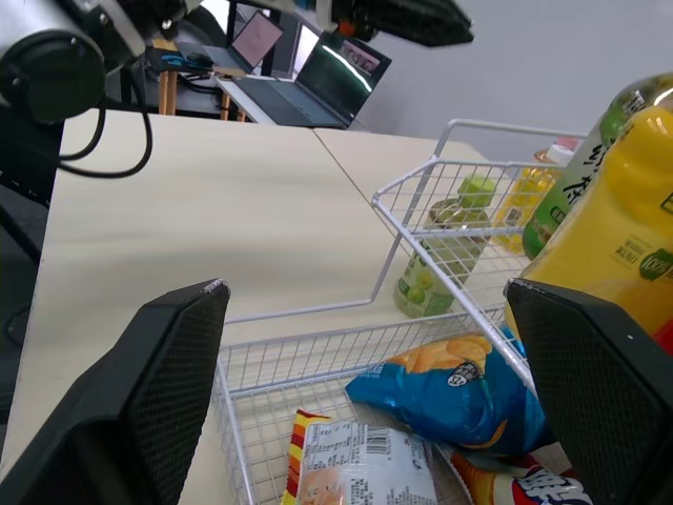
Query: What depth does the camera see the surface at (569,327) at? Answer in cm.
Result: 7.7 cm
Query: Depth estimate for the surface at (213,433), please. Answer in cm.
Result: 28.2 cm
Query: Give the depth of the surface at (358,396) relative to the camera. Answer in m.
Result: 0.314 m
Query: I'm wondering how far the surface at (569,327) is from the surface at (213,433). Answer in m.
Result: 0.266 m
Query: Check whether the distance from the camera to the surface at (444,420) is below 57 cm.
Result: yes
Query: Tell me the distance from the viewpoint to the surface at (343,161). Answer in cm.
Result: 69.2 cm
